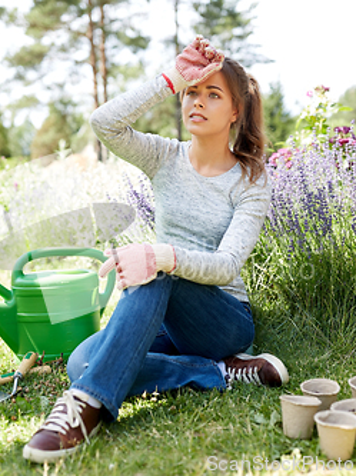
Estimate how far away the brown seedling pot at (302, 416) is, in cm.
157.9
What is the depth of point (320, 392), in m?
1.73
